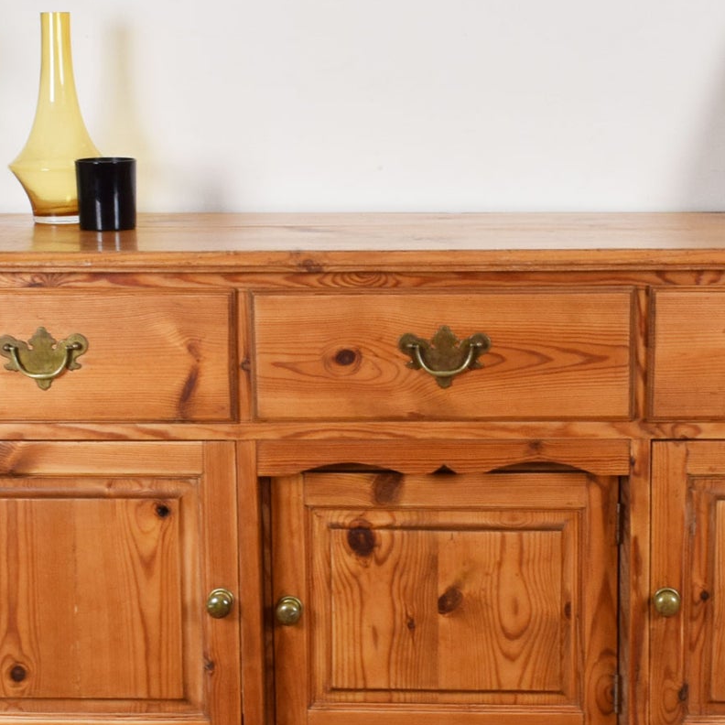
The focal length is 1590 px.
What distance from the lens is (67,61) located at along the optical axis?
2.44m

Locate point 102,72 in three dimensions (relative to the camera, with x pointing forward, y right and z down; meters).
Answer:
(2.58, -0.41, -0.46)

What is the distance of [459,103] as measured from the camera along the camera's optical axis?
2554mm

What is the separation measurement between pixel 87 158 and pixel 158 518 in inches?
21.2

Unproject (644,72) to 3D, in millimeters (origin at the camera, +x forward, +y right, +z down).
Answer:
(2524, 448, -459)

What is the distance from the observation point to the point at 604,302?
2099 millimetres

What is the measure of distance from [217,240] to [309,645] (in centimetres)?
58

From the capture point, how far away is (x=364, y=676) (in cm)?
222

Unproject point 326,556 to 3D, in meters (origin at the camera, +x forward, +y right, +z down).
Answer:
(2.21, -0.05, 0.27)

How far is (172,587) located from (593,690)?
0.61m

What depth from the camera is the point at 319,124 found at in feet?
8.43

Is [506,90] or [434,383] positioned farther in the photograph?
[506,90]

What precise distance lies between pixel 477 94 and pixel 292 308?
0.62 meters

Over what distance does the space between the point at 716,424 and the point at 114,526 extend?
0.83 meters

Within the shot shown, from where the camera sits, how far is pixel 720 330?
210cm

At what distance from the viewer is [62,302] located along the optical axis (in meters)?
2.14

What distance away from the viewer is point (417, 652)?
7.23 feet

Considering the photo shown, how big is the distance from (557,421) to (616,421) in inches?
3.1

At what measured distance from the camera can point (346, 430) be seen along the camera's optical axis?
84.6 inches

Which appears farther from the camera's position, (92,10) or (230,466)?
(92,10)
